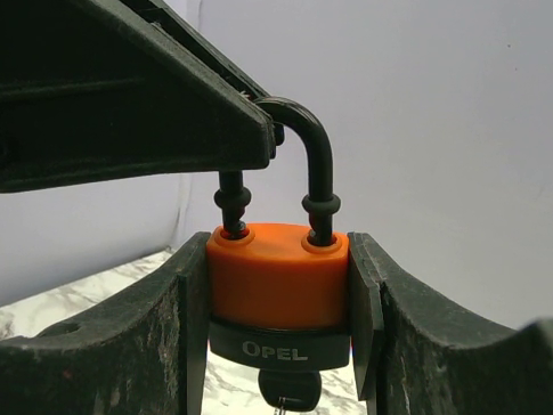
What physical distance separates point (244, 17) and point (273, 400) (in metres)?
0.736

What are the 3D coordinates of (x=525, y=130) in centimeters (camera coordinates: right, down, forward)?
(32.6, -10.0, 56.2)

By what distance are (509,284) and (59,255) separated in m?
0.700

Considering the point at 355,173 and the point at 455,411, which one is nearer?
the point at 455,411

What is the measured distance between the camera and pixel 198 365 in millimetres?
120

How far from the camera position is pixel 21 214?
687 mm

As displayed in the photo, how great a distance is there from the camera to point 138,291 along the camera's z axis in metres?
0.098

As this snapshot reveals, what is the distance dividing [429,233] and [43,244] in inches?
23.69

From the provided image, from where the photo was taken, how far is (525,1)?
20.96 inches

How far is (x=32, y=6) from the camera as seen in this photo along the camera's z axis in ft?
0.335

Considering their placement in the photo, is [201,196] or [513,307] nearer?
[513,307]

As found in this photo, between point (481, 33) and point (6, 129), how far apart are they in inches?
23.76

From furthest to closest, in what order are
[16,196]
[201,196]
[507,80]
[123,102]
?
[201,196] > [16,196] > [507,80] > [123,102]

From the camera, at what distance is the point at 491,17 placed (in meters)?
0.557

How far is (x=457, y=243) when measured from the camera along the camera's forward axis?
640 millimetres

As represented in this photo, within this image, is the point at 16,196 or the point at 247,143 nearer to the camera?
the point at 247,143

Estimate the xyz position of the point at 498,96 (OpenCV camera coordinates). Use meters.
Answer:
(0.296, -0.148, 0.572)

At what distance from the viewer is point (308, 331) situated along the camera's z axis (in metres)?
0.132

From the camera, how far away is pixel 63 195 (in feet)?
2.400

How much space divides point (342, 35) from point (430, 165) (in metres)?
0.242

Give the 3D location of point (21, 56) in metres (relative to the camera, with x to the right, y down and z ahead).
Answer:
(-0.061, -0.036, 0.108)

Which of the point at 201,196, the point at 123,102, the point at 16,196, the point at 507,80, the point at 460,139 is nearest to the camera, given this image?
the point at 123,102

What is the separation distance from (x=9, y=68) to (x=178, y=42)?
4.1 cm
